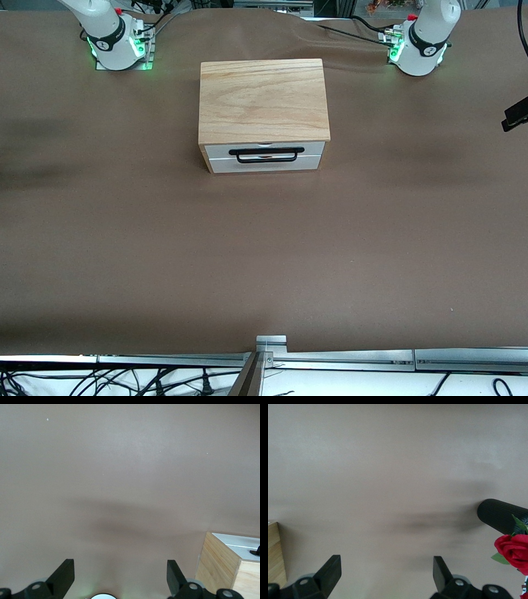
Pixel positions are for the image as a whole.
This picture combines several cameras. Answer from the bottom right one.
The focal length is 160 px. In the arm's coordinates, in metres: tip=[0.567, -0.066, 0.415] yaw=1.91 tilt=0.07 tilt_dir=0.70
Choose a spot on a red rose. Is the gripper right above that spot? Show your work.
Red rose: pixel (514, 550)
Going straight down, the gripper lands at: (392, 498)
Error right in the picture ≈ 0.229 m
Error up in the picture ≈ -0.057 m
Picture right, in the arm's axes = (cos(yaw), sin(yaw)) = (cos(1.91), sin(1.91)) = (-0.333, 0.943)
Picture up, in the arm's axes = (-sin(yaw), cos(yaw)) = (-0.943, -0.333)
Move = error right × picture right + error up × picture up = 0.229 × (-0.333, 0.943) + (-0.057) × (-0.943, -0.333) = (-0.023, 0.235) m
Goal = tip + move = (0.567, -0.066) + (-0.023, 0.235) = (0.544, 0.169) m
Distance to move = √((-0.023)² + 0.235²) = 0.236 m
Lined up (within 0.02 m)? 0.236 ≥ 0.02, so no
